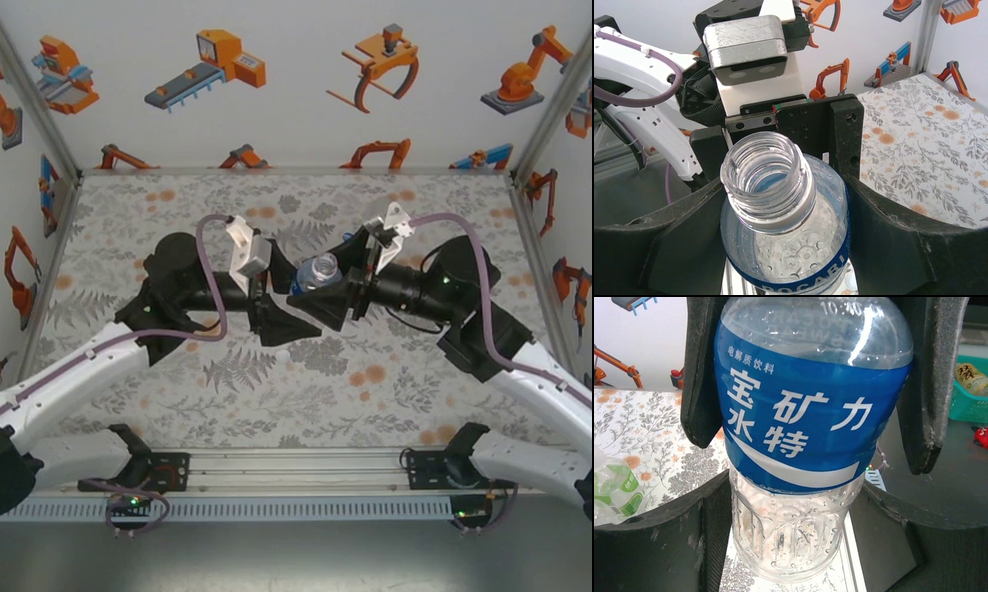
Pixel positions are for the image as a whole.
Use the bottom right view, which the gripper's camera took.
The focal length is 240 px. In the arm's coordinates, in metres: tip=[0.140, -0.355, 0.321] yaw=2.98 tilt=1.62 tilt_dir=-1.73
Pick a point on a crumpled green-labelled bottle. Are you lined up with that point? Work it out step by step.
Crumpled green-labelled bottle: pixel (613, 490)
Going straight down, the gripper lands at: (778, 590)
Gap right in the picture ≈ -0.257 m
Gap up in the picture ≈ 0.102 m
Picture right, in the arm's axes = (cos(yaw), sin(yaw)) = (cos(2.98), sin(2.98)) = (-0.987, 0.161)
Picture up, in the arm's axes = (-sin(yaw), cos(yaw)) = (-0.161, -0.987)
Move = gap right * picture right + gap up * picture up = -0.257 * (-0.987, 0.161) + 0.102 * (-0.161, -0.987) = (0.237, -0.142) m
New position = tip + move = (0.140, -0.355) + (0.237, -0.142) = (0.377, -0.497) m
Length of the move = sqrt(0.237^2 + (-0.142)^2) = 0.276 m
Lined up (within 0.02 m)? 0.276 >= 0.02, so no
